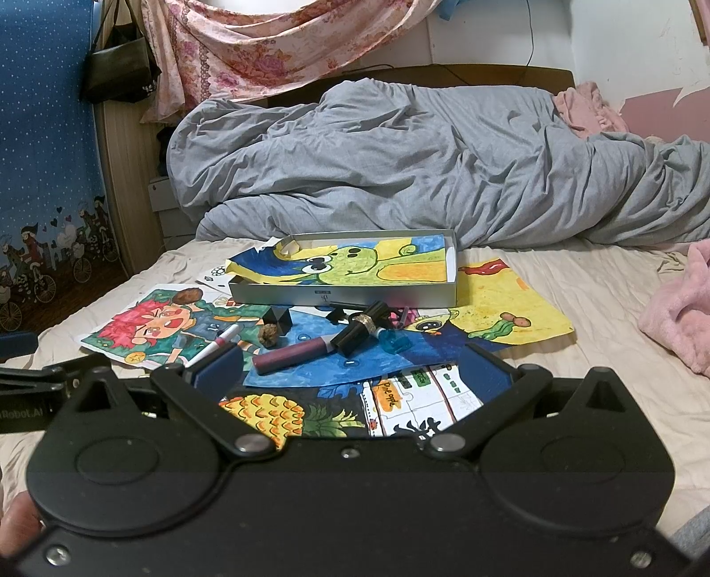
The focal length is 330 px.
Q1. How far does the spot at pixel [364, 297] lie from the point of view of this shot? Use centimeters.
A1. It's roughly 44.4 cm from the lens.

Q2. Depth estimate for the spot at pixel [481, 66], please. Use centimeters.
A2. 115.9 cm.

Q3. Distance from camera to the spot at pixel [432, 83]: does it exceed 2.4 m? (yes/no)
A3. no

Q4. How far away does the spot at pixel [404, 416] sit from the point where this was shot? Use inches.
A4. 10.3 in.

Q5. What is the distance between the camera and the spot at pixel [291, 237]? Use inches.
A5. Looks like 28.0 in.

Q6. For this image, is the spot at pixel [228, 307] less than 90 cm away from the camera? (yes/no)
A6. yes

